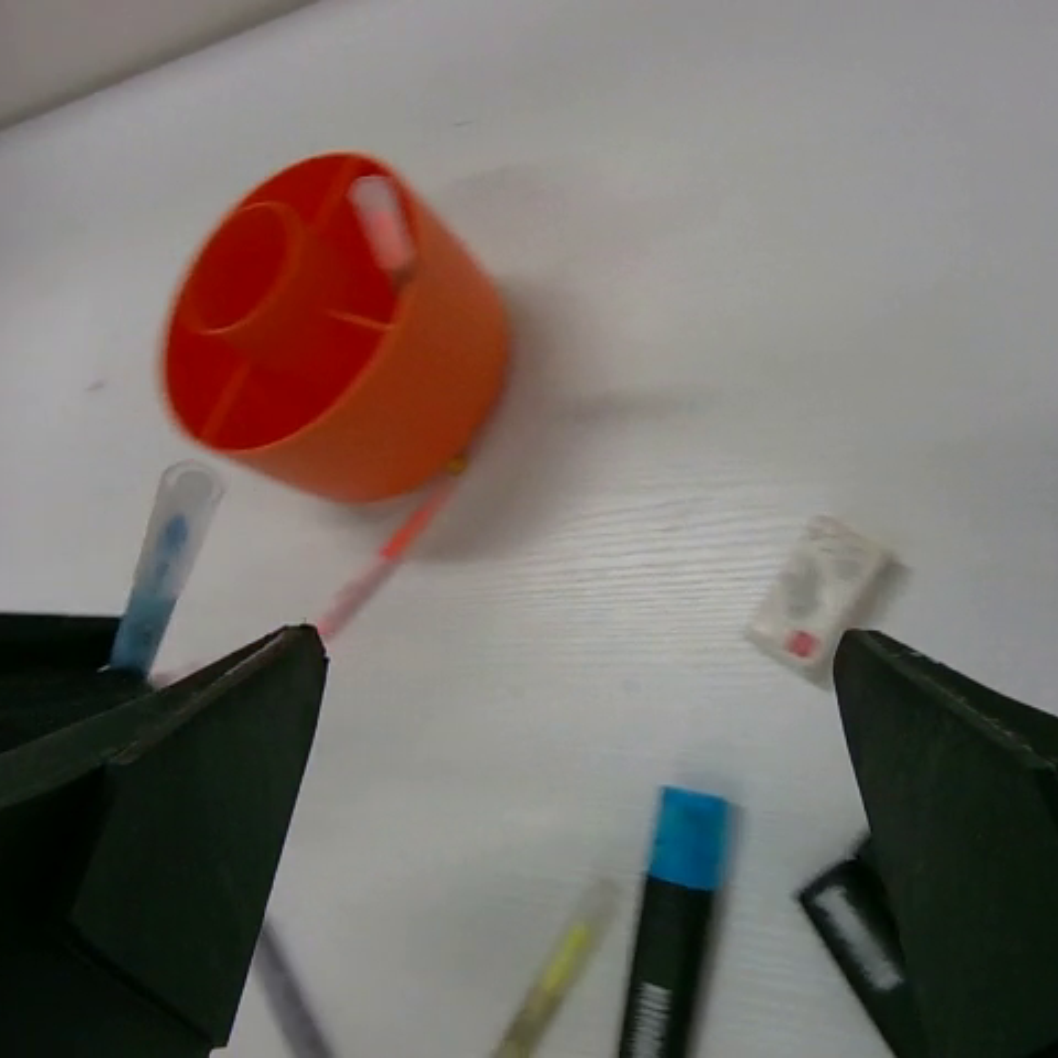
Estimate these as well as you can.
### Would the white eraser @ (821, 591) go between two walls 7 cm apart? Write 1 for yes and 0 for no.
1

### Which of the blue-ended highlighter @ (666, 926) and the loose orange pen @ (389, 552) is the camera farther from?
loose orange pen

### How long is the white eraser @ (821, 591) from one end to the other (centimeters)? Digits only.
5.4

